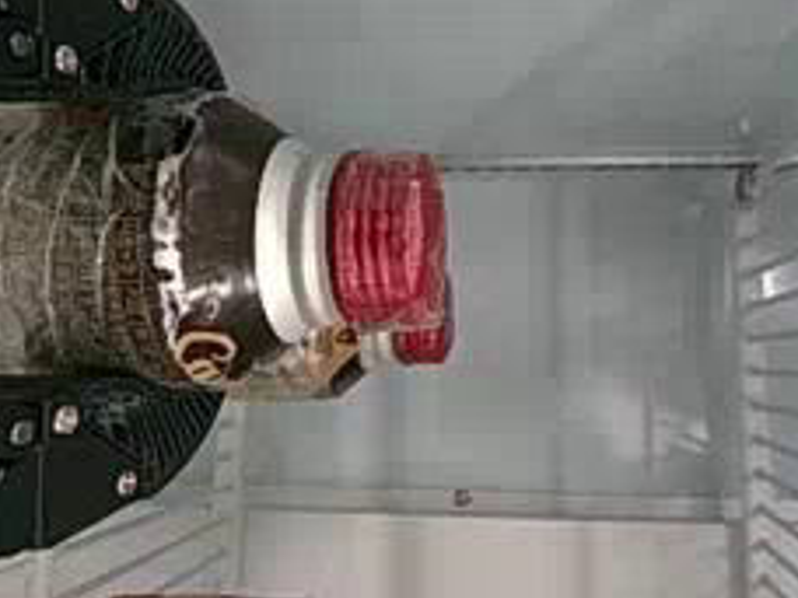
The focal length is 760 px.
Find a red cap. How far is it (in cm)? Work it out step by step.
Position in the image: (390, 218)
Edge pixels: (388, 155), (388, 326)
Apparent size = 326 - 155 = 171 px
True size ≈ 3.1 cm
Depth = focal length × true size / apparent size = 760 × 3.1 / 171 = 13.8 cm
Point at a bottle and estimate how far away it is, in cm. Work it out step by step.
Position in the image: (134, 239)
Edge pixels: (141, 103), (141, 375)
Apparent size = 375 - 103 = 272 px
True size ≈ 5.0 cm
Depth = focal length × true size / apparent size = 760 × 5.0 / 272 = 14.0 cm
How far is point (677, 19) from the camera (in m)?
0.246
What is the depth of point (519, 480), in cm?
42.2
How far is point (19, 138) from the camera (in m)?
0.141
